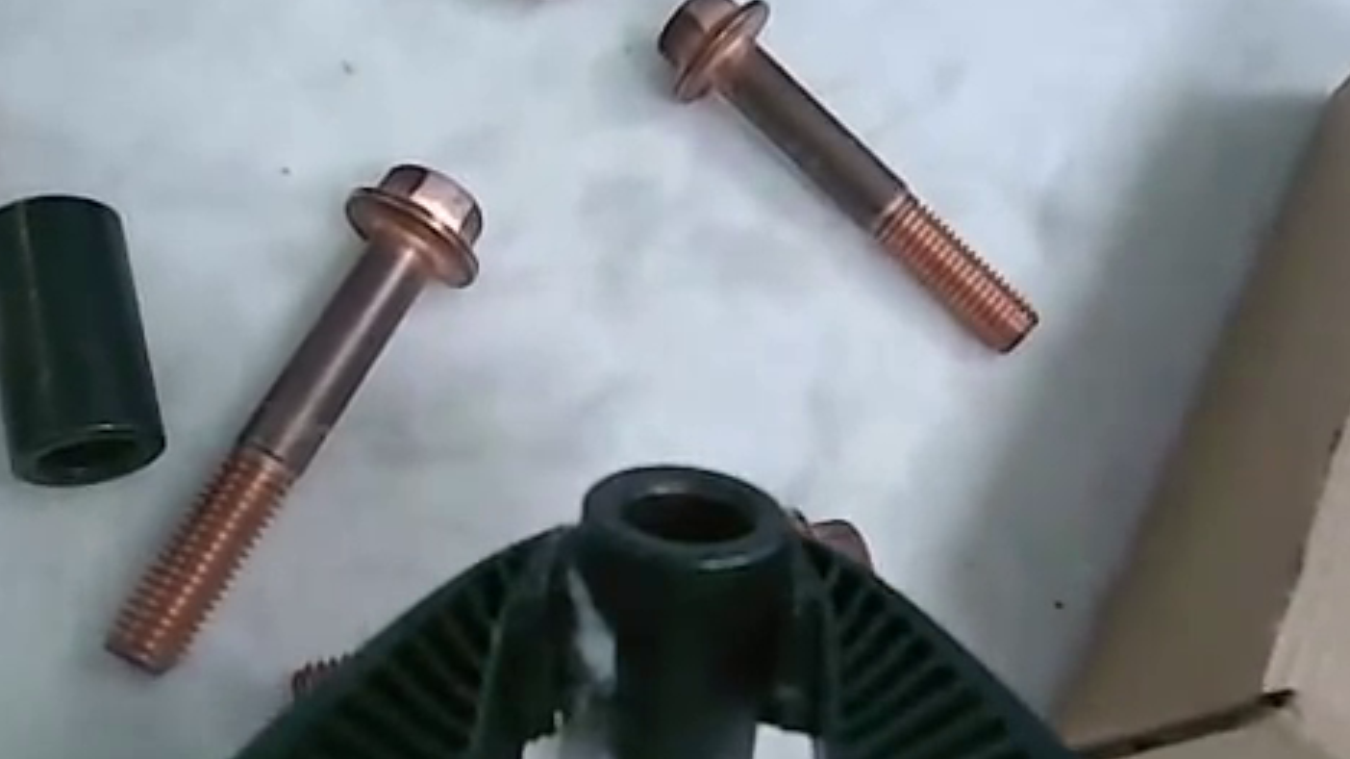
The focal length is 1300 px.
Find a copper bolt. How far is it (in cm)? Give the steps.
Location: (416, 220)
Edge pixels: (178, 659), (445, 177)
Size in pixels = √((445 − 178)² + (659 − 177)²) = 551 px
True size ≈ 7.1 cm
Distance from the camera = focal length × true size ÷ size in pixels = 1300 × 7.1 ÷ 551 = 16.8 cm
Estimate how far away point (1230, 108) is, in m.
0.23
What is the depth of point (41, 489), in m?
0.17
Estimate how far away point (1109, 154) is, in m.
0.22
